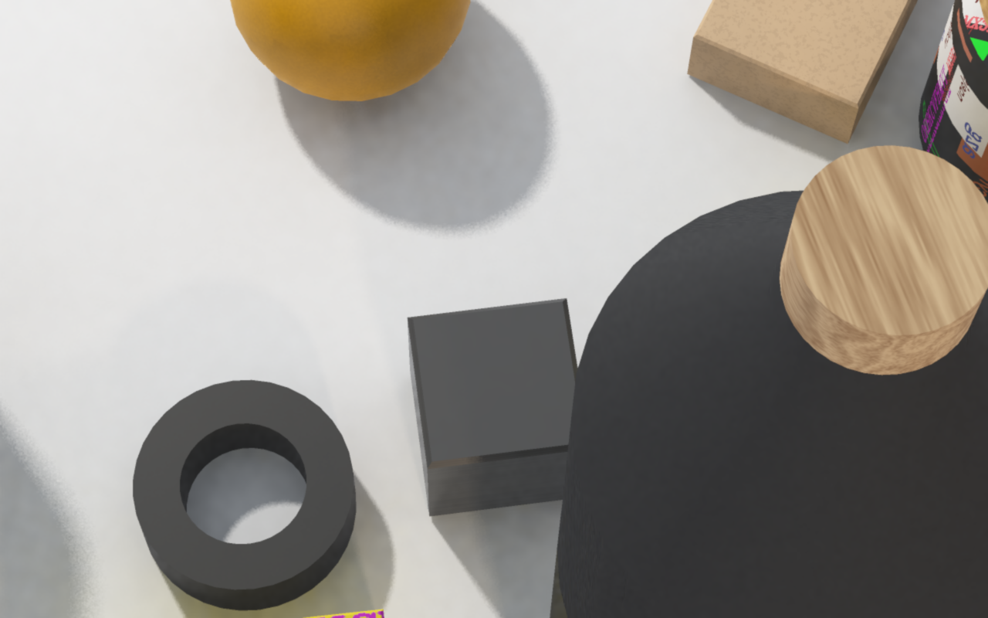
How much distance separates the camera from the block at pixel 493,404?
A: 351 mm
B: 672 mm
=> B
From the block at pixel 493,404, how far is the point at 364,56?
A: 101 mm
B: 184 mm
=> A
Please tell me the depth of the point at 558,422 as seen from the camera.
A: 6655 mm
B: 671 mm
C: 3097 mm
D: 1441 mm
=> B
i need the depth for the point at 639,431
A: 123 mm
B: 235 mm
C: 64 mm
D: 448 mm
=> D
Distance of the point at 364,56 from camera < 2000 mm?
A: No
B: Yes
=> B
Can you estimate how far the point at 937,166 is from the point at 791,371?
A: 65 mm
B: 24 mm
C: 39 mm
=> C
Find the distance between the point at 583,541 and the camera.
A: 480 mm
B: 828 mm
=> A
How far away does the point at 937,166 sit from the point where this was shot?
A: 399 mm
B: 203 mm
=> A
